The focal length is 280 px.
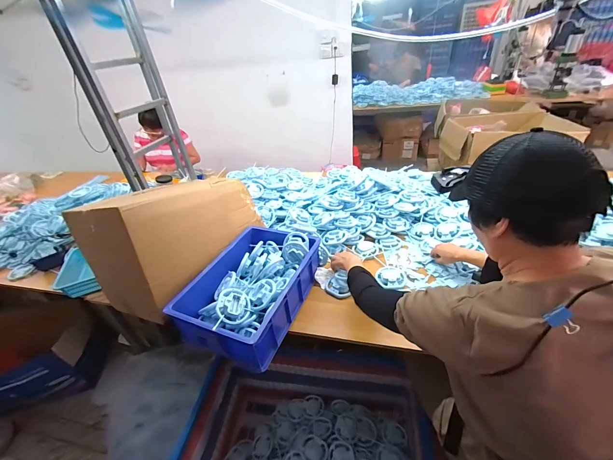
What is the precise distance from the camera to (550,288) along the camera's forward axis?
446 mm

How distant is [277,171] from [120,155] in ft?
2.913

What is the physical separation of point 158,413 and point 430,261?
1.544 metres

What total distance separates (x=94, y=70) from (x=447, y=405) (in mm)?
1737

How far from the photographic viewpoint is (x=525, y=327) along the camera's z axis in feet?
1.425

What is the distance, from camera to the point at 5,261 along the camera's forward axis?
1651 mm

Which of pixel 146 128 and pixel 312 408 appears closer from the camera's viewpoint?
pixel 312 408

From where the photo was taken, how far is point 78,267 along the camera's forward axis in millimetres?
1329

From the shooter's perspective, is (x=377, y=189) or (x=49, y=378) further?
(x=49, y=378)

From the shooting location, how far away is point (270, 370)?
1344 millimetres

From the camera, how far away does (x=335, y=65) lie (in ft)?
8.347

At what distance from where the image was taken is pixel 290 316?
2.944ft

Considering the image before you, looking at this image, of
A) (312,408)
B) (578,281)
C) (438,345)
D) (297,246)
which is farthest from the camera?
(312,408)

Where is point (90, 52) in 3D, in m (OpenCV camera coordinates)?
(-0.862, -0.709, 1.122)

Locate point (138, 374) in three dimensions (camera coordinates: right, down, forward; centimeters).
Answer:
(-90.9, 77.9, 151.7)

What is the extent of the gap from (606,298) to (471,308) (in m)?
0.188

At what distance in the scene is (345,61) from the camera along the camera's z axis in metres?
2.539

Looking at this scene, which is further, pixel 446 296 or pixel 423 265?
pixel 423 265

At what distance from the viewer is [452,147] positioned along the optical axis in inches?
97.56

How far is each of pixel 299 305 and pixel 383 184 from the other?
73.9cm

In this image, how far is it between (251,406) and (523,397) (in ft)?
4.127

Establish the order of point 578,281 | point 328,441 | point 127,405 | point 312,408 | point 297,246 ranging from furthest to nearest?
point 127,405 → point 312,408 → point 328,441 → point 297,246 → point 578,281

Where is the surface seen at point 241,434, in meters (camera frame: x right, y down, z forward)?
(-0.314, 0.980, 1.348)
